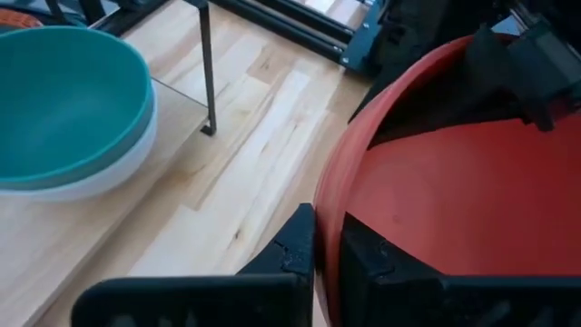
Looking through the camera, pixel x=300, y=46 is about 49.7 cm away.
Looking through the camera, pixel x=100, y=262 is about 29.2 cm away.
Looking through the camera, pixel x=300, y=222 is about 8.6 cm away.
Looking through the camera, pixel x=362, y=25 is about 51.6 cm away.
